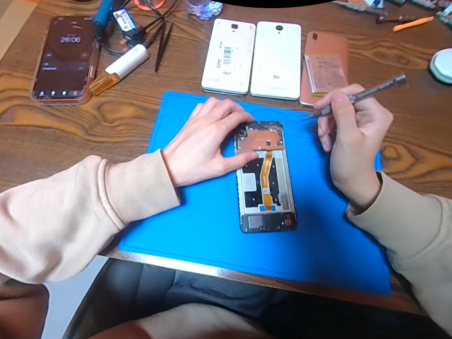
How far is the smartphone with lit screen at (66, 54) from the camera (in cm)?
32.1
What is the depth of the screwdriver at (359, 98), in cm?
21.8
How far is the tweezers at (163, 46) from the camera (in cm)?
34.1
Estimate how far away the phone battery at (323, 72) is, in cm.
32.4
